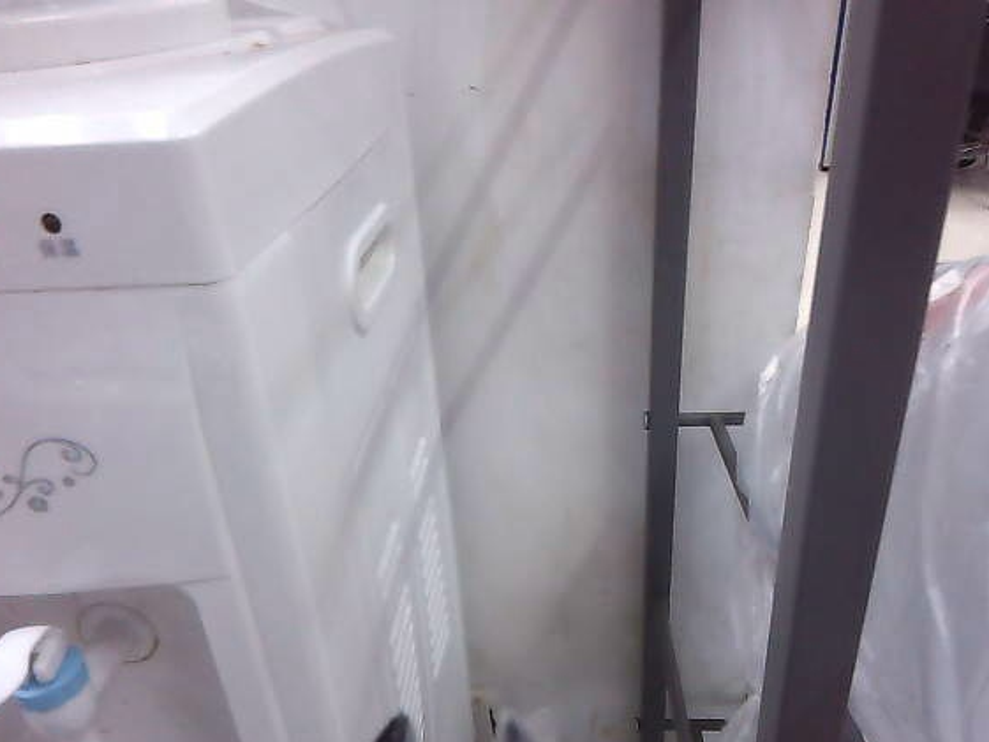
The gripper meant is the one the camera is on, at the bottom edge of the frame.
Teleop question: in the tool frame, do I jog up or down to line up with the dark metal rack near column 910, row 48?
up
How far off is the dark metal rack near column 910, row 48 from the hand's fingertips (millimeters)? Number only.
182
